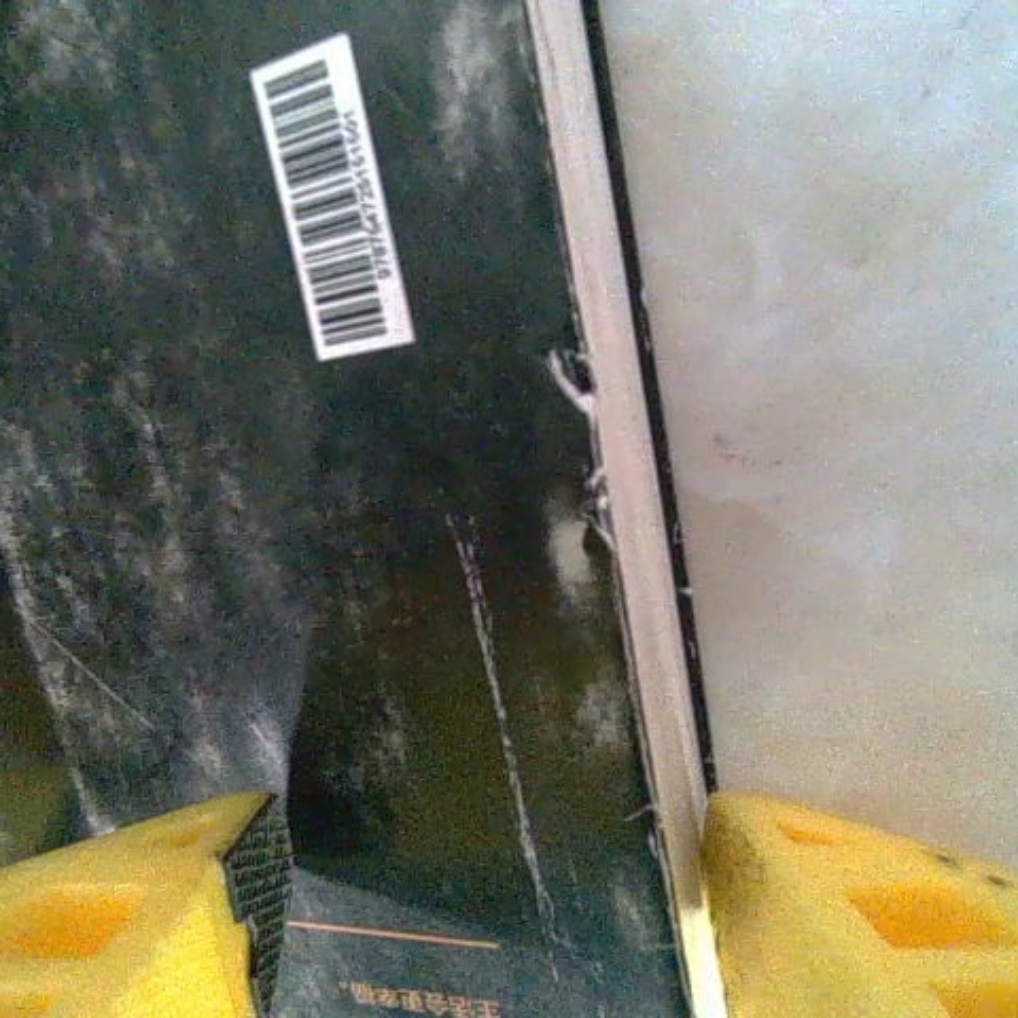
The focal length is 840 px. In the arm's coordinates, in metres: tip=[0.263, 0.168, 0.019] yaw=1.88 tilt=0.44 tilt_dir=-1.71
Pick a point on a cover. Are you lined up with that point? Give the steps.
Cover: pixel (425, 531)
Spot straight below the gripper: (501, 822)
Error right in the picture ~ -0.009 m
Error up in the picture ~ 0.034 m
Picture right, in the arm's axes = (cos(yaw), sin(yaw)) = (cos(1.88), sin(1.88)) = (-0.304, 0.953)
Picture up, in the arm's axes = (-sin(yaw), cos(yaw)) = (-0.953, -0.304)
Move = error right * picture right + error up * picture up = -0.009 * (-0.304, 0.953) + 0.034 * (-0.953, -0.304) = (-0.030, -0.019) m
Goal = tip + move = (0.263, 0.168) + (-0.030, -0.019) = (0.233, 0.149) m
Distance to move = sqrt((-0.030)**2 + (-0.019)**2) = 0.036 m
Lined up (within 0.02 m)? 0.036 >= 0.02, so no
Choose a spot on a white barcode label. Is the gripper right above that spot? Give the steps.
White barcode label: pixel (331, 202)
Spot straight below the gripper: (501, 822)
Error right in the picture ~ -0.020 m
Error up in the picture ~ 0.068 m
Picture right, in the arm's axes = (cos(yaw), sin(yaw)) = (cos(1.88), sin(1.88)) = (-0.304, 0.953)
Picture up, in the arm's axes = (-sin(yaw), cos(yaw)) = (-0.953, -0.304)
Move = error right * picture right + error up * picture up = -0.020 * (-0.304, 0.953) + 0.068 * (-0.953, -0.304) = (-0.059, -0.040) m
Goal = tip + move = (0.263, 0.168) + (-0.059, -0.040) = (0.204, 0.128) m
Distance to move = sqrt((-0.059)**2 + (-0.040)**2) = 0.071 m
Lined up (within 0.02 m)? 0.071 >= 0.02, so no
